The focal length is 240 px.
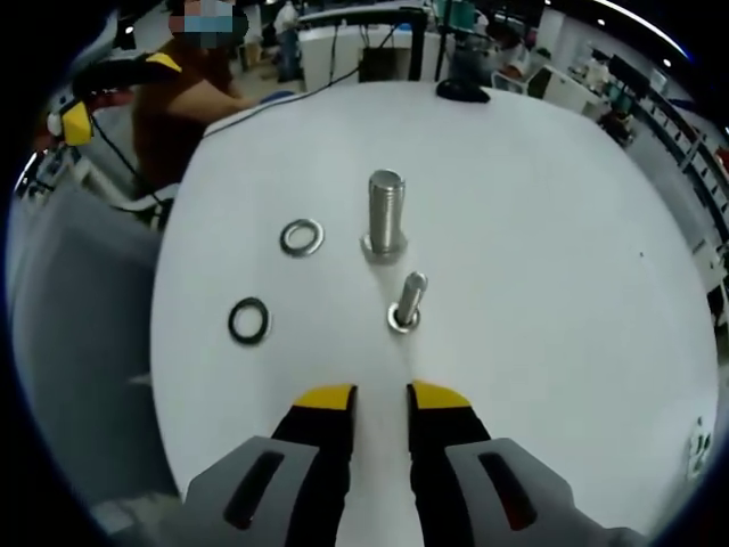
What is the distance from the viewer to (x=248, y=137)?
10.61 inches

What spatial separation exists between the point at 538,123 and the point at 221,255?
1.835 ft

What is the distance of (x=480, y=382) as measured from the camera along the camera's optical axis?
13.3 cm

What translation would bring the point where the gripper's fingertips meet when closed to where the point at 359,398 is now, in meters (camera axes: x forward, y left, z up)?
(0.005, 0.012, -0.009)

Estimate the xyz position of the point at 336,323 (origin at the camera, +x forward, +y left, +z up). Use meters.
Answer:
(0.152, 0.023, -0.029)

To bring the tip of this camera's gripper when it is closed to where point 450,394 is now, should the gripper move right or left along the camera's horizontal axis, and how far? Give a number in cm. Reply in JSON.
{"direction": "right", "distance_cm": 2.9}

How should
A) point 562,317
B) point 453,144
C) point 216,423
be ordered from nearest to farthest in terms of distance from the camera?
point 216,423, point 562,317, point 453,144

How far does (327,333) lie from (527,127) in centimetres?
45.8

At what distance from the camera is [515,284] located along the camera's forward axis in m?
0.164

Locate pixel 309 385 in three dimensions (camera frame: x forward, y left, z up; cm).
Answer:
(13.4, 3.9, -6.5)

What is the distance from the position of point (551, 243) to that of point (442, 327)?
0.476 feet

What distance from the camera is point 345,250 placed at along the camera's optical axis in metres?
0.177

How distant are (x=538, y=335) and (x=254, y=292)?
0.212m

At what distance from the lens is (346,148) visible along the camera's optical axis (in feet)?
0.784

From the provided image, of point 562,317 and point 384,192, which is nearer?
point 384,192

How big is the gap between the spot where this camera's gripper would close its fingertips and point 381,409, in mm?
16

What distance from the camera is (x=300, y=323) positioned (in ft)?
0.499

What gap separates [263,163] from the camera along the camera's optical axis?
0.767 feet

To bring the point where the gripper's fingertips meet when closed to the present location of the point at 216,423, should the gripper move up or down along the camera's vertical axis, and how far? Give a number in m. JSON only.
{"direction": "down", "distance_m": 0.037}

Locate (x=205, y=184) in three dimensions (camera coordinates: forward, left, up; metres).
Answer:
(0.226, 0.203, 0.115)

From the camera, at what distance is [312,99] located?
320 mm

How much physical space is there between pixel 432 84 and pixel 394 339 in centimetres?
49.5

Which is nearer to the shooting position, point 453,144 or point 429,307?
point 429,307

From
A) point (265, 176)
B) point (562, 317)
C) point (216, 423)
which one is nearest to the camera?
point (216, 423)

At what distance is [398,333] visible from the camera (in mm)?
149

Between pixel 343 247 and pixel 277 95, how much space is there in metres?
0.624

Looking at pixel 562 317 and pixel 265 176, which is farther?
pixel 265 176
